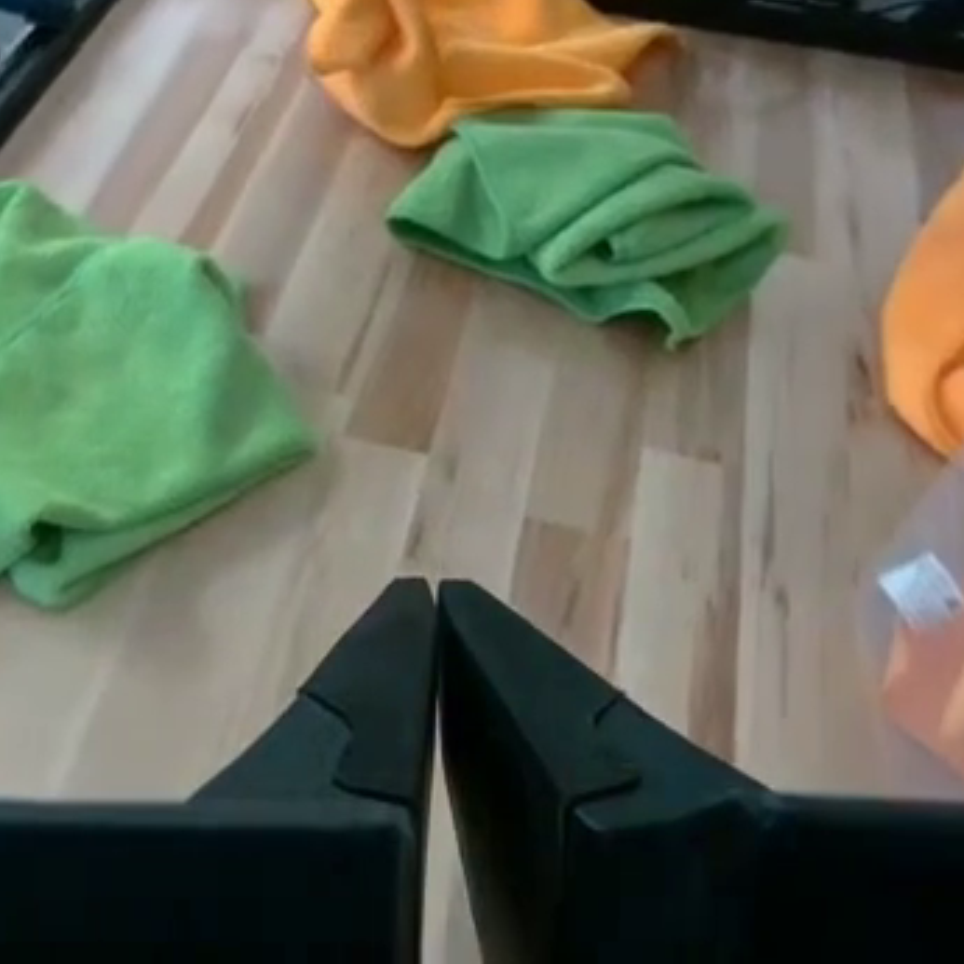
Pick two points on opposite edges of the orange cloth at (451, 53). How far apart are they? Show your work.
Real span ≈ 19.9 cm
Edge pixels: (308, 53), (638, 53)
Apparent span = 638 - 308 = 330 px
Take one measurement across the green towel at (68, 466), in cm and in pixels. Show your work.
Real span ≈ 16.0 cm
Edge pixels: (15, 588), (166, 243)
Apparent span = √((166 - 15)² + (588 - 243)²) = 377 px
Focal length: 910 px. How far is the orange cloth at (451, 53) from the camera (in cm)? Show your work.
Depth = focal length × real span / apparent span = 910 × 19.9 / 330 = 54.9 cm
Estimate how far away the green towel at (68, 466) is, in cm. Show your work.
Depth = focal length × real span / apparent span = 910 × 16.0 / 377 = 38.6 cm
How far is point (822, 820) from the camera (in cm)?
3.5
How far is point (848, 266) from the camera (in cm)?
46.2
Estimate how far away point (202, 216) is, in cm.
47.4
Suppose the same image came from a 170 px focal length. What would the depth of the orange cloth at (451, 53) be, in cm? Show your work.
Depth = focal length × real span / apparent span = 170 × 19.9 / 330 = 10.3 cm
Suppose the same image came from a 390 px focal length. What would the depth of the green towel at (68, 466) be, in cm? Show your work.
Depth = focal length × real span / apparent span = 390 × 16.0 / 377 = 16.6 cm
